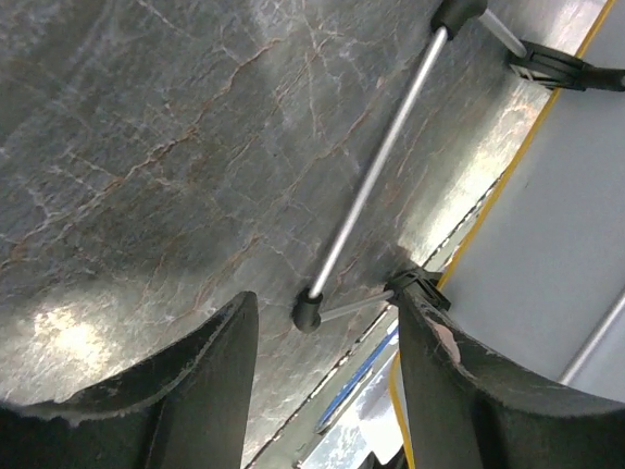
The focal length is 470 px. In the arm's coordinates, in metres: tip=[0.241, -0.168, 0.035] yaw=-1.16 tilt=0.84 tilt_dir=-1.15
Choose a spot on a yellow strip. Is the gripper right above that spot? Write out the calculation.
Yellow strip: at (601, 17)
Going straight down, the gripper lands at: (259, 251)
Error right in the image: about 0.238 m
Error up in the image: about 0.006 m
Image right, in the arm's axes = (cos(yaw), sin(yaw)) = (cos(-1.16), sin(-1.16)) = (0.399, -0.917)
Image up, in the arm's axes = (-sin(yaw), cos(yaw)) = (0.917, 0.399)
Move = error right * image right + error up * image up = 0.238 * (0.399, -0.917) + 0.006 * (0.917, 0.399) = (0.100, -0.216) m
Target = tip + move = (0.241, -0.168) + (0.100, -0.216) = (0.341, -0.384) m
Length of the move = sqrt(0.100^2 + (-0.216)^2) = 0.238 m
Lined up (within 0.02 m)? 0.238 >= 0.02, so no
